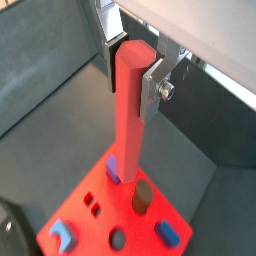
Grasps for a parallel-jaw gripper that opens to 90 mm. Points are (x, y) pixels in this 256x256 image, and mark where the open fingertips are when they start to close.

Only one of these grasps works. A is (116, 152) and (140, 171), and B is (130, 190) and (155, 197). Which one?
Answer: B

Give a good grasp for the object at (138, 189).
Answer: [[129, 185], [156, 207]]

